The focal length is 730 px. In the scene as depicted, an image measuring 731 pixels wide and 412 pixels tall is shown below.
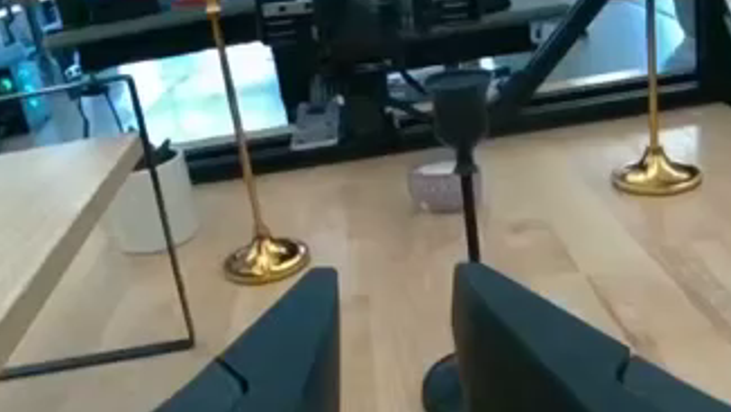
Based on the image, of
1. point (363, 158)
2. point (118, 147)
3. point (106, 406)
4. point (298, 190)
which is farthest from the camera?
point (363, 158)

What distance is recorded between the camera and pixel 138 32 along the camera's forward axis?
1.049 metres

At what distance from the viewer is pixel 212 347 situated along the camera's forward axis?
18.44 inches

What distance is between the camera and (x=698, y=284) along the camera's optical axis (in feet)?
1.492

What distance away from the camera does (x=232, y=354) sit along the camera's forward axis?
0.076m

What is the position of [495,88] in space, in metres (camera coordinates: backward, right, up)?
(-0.833, 0.147, 0.134)

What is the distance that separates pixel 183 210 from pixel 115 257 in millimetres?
71

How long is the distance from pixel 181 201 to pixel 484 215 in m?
0.256

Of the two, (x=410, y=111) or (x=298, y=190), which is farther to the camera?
(x=410, y=111)

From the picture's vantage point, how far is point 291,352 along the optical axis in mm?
77

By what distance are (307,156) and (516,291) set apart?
26.75 inches

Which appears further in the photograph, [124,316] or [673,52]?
[673,52]

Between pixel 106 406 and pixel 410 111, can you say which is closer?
pixel 106 406

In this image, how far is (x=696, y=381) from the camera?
374mm

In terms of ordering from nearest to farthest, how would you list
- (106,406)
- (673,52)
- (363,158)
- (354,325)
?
(106,406), (354,325), (363,158), (673,52)

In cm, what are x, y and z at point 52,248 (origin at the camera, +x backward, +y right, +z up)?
(-27.1, -11.9, -1.6)

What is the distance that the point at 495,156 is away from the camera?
2.329 feet

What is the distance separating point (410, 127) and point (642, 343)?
416 millimetres

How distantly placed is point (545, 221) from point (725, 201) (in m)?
0.130

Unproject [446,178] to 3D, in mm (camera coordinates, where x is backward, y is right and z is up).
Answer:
(-599, 65, 23)

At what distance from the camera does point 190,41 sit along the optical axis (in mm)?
1054

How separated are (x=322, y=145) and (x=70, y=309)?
1.040 ft

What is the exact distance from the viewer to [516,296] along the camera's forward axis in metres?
0.094
